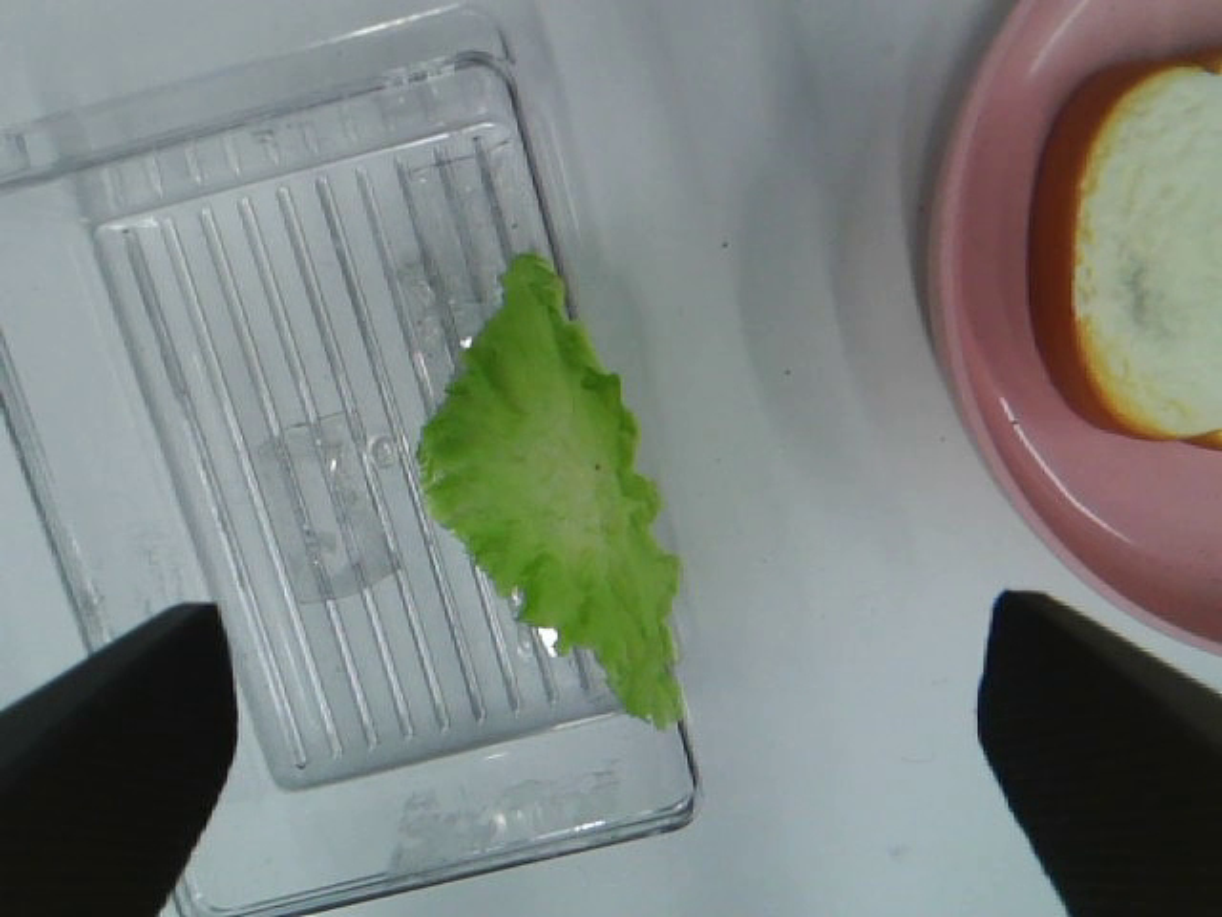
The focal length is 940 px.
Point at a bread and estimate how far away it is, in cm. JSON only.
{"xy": [1127, 205], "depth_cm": 22.7}
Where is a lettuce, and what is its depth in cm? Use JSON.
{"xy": [527, 444], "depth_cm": 25.4}
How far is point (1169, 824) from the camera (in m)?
0.09
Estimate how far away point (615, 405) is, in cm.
23.0
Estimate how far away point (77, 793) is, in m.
0.09
